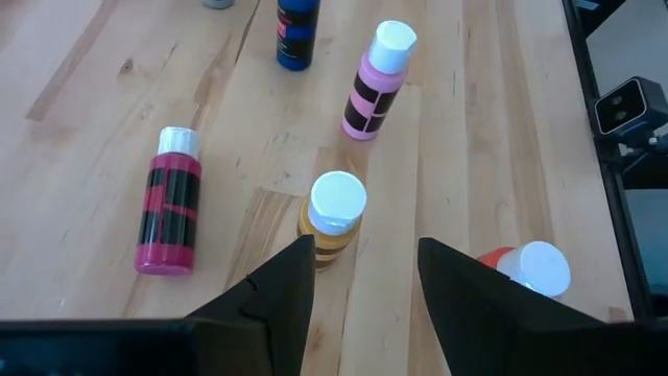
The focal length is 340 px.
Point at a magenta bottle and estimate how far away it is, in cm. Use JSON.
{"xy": [170, 213], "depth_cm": 20.7}
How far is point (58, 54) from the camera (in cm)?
27.6
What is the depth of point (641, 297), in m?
0.28
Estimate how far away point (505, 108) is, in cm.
34.0
